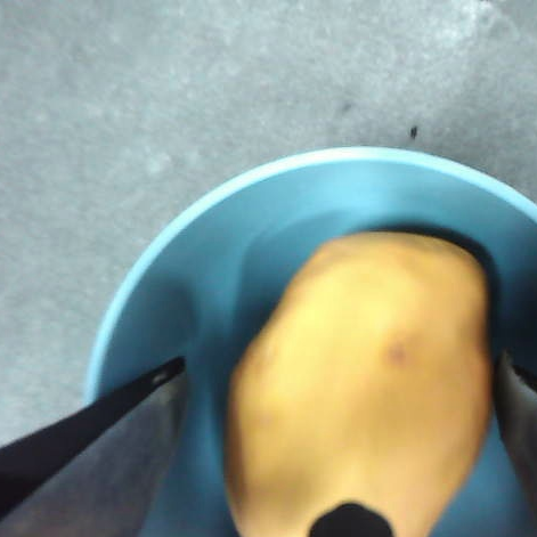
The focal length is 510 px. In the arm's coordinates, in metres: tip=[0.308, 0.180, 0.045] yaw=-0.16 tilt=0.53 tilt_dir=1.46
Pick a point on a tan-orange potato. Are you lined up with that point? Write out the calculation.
Tan-orange potato: pixel (360, 388)
Spot straight below the gripper: (341, 371)
Error right in the image: about 0.004 m
Error up in the image: about -0.002 m
Image right, in the arm's axes = (cos(yaw), sin(yaw)) = (cos(-0.16), sin(-0.16)) = (0.987, -0.159)
Image up, in the arm's axes = (-sin(yaw), cos(yaw)) = (0.159, 0.987)
Move = error right * image right + error up * image up = 0.004 * (0.987, -0.159) + (-0.002) * (0.159, 0.987) = (0.004, -0.003) m
Goal = tip + move = (0.308, 0.180) + (0.004, -0.003) = (0.312, 0.177) m
Distance to move = sqrt(0.004^2 + (-0.003)^2) = 0.005 m
Lined up (within 0.02 m)? 0.005 < 0.02, so yes
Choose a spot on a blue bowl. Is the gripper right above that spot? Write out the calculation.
Blue bowl: pixel (197, 263)
Spot straight below the gripper: (341, 371)
Error right in the image: about -0.036 m
Error up in the image: about 0.027 m
Image right, in the arm's axes = (cos(yaw), sin(yaw)) = (cos(-0.16), sin(-0.16)) = (0.987, -0.159)
Image up, in the arm's axes = (-sin(yaw), cos(yaw)) = (0.159, 0.987)
Move = error right * image right + error up * image up = -0.036 * (0.987, -0.159) + 0.027 * (0.159, 0.987) = (-0.031, 0.032) m
Goal = tip + move = (0.308, 0.180) + (-0.031, 0.032) = (0.277, 0.212) m
Distance to move = sqrt((-0.031)^2 + 0.032^2) = 0.045 m
Lined up (within 0.02 m)? 0.045 >= 0.02, so no
